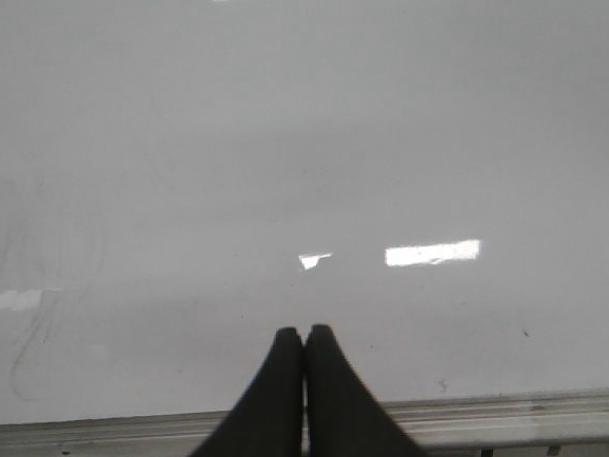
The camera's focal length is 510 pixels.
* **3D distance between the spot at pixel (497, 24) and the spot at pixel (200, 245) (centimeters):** 15.4
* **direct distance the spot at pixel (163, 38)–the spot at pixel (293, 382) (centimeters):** 18.3
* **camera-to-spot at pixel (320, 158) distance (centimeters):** 21.9
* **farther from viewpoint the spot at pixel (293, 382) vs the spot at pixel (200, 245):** spot at pixel (200, 245)
